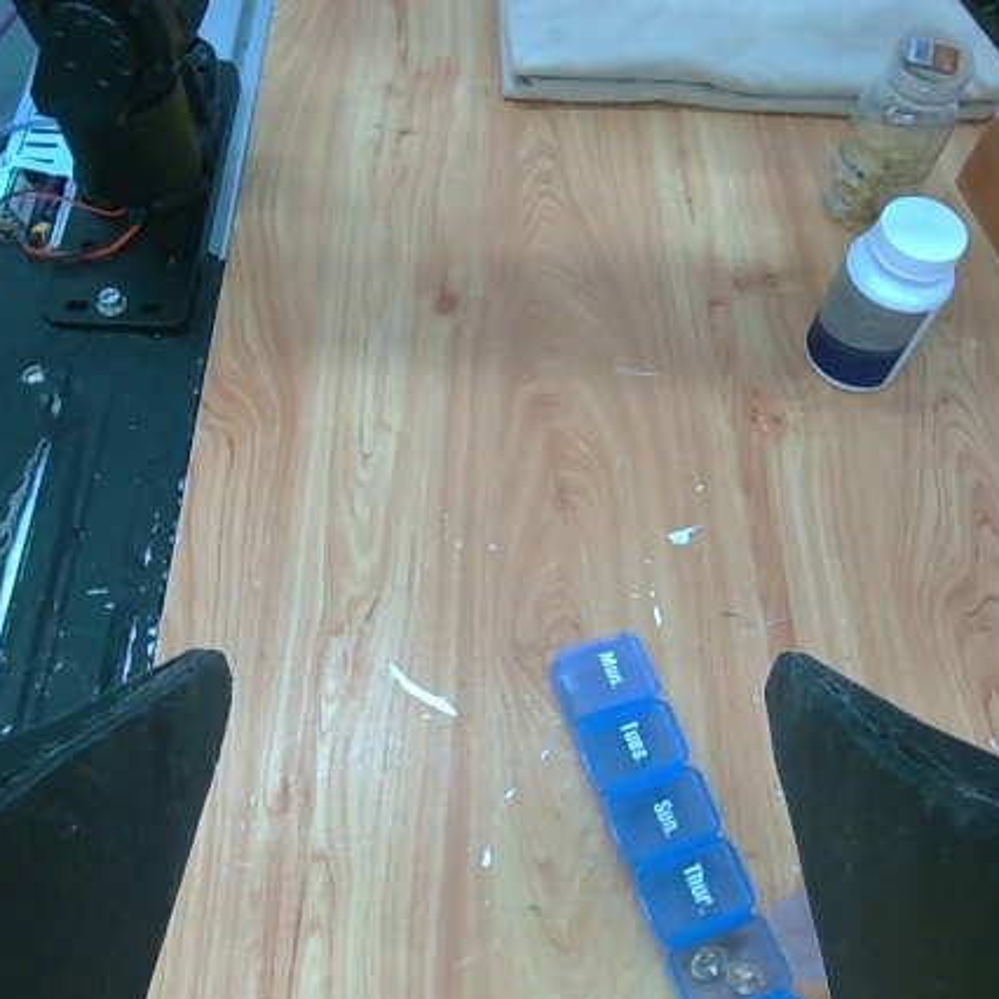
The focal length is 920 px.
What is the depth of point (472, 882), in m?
0.342
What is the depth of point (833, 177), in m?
0.503
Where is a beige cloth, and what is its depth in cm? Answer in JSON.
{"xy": [779, 57], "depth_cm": 54.5}
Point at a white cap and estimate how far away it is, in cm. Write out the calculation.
Location: (920, 235)
Opposite edges: (881, 213), (955, 263)
Apparent span = sqrt((955 - 881)**2 + (263 - 213)**2) = 89 px
Actual span ~ 3.9 cm
Distance = focal length * actual span / apparent span = 920 * 3.9 / 89 = 40.3 cm
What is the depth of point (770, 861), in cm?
35.3
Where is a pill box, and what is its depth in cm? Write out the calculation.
Location: (695, 892)
Opposite edges: (647, 914), (747, 872)
Apparent span = sqrt((747 - 647)**2 + (914 - 872)**2) = 108 px
Actual span ~ 3.9 cm
Distance = focal length * actual span / apparent span = 920 * 3.9 / 108 = 33.2 cm
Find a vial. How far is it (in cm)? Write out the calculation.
Location: (894, 287)
Opposite edges: (842, 388), (935, 202)
Apparent span = sqrt((935 - 842)**2 + (388 - 202)**2) = 208 px
Actual span ~ 9.4 cm
Distance = focal length * actual span / apparent span = 920 * 9.4 / 208 = 41.6 cm
